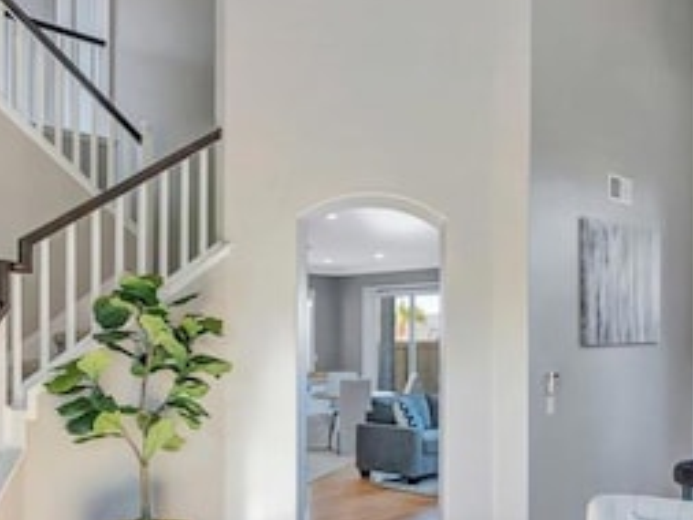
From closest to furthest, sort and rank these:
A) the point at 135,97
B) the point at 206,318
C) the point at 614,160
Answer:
the point at 206,318, the point at 614,160, the point at 135,97

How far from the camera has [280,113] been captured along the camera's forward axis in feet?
16.3

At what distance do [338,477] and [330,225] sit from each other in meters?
2.84

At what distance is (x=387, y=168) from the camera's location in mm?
4967

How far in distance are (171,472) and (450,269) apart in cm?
207

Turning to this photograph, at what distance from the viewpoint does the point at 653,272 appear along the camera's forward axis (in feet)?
18.8

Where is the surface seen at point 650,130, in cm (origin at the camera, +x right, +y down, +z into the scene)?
(230, -96, 581)

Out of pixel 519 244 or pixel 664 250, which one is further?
pixel 664 250

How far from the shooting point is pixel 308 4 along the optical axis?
5.05 m

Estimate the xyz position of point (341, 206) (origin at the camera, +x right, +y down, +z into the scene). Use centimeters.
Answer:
(-1, -31, 500)

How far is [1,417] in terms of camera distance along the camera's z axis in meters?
3.86

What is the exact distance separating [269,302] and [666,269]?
10.4ft

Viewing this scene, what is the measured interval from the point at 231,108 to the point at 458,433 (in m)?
2.43

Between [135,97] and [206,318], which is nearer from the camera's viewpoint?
[206,318]

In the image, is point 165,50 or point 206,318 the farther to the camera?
point 165,50

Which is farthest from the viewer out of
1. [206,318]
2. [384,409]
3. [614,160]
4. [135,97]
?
[384,409]

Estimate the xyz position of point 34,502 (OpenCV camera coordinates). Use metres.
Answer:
(-1.54, 1.23, 4.01)

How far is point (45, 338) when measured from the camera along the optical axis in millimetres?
4204

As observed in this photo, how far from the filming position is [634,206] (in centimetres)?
561

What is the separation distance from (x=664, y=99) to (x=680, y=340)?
1.89 meters

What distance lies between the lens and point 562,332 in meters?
4.91

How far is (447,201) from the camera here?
194 inches

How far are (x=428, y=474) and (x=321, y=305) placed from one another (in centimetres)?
681
